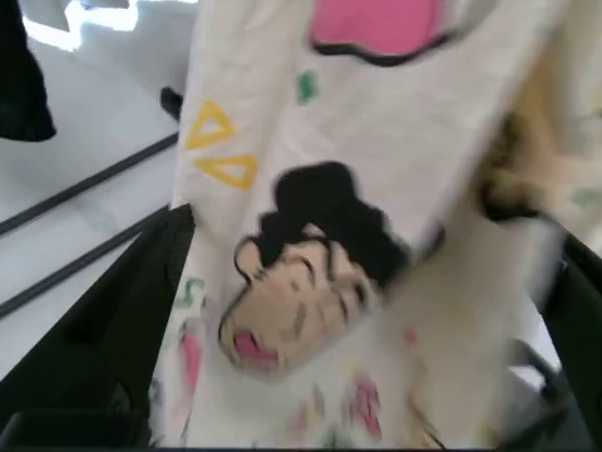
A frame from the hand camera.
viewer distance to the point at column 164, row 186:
0.824 metres
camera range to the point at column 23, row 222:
0.732 metres
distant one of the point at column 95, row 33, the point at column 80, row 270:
the point at column 95, row 33
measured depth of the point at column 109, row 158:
0.832 metres
